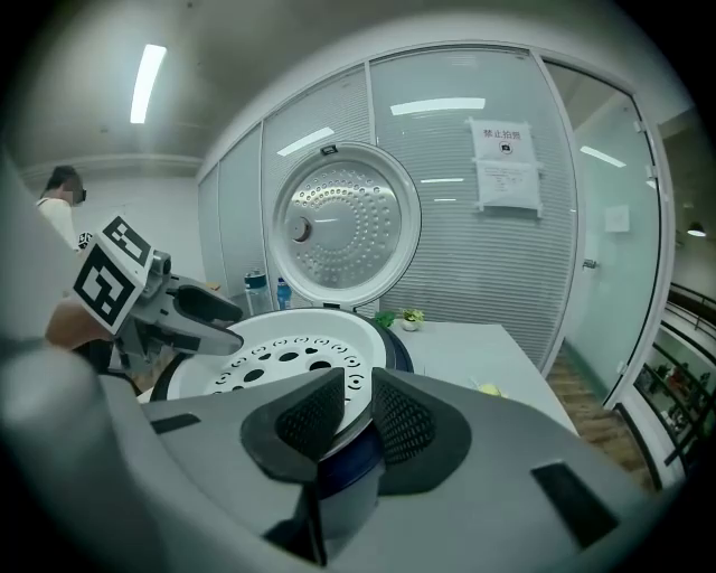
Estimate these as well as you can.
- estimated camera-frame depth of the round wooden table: round wooden table not visible
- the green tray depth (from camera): not in view
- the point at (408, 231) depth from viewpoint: 22.1 cm
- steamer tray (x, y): (285, 347)
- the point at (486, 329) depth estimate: 53.9 cm
